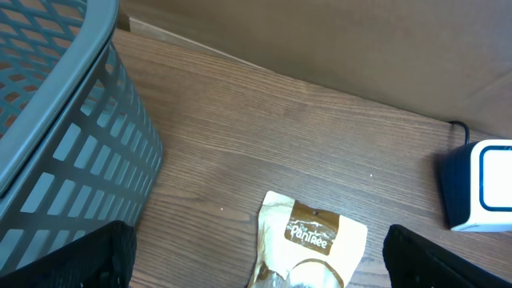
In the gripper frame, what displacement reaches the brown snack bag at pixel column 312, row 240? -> right by 76 mm, then down by 203 mm, then forward by 192 mm
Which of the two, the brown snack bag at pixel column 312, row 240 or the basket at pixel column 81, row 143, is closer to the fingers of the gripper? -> the basket
